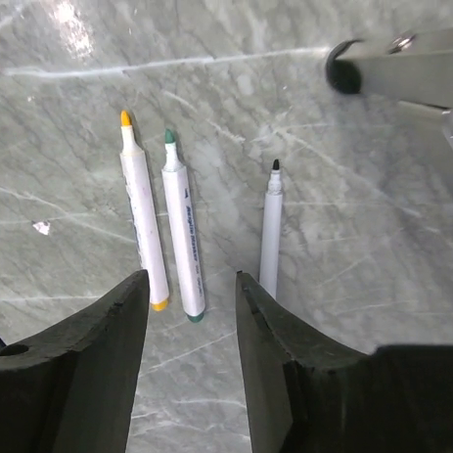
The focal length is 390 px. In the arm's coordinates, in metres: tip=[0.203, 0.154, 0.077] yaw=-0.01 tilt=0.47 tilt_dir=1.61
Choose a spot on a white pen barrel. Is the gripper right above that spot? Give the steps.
White pen barrel: at (175, 180)
Where the gripper would land: (198, 217)
Gap right in the picture ≈ -0.011 m
Gap up in the picture ≈ 0.022 m
Picture right, in the arm's axes = (cos(yaw), sin(yaw)) = (cos(-0.01), sin(-0.01)) = (1.000, -0.010)
Picture up, in the arm's axes = (-sin(yaw), cos(yaw)) = (0.010, 1.000)
Move = gap right × picture right + gap up × picture up = -0.011 × (1.000, -0.010) + 0.022 × (0.010, 1.000) = (-0.011, 0.022) m
Target = tip + move = (0.203, 0.154) + (-0.011, 0.022) = (0.192, 0.176) m
Length of the move = √((-0.011)² + 0.022²) = 0.025 m
Lined up (within 0.02 m)? 0.025 ≥ 0.02, so no
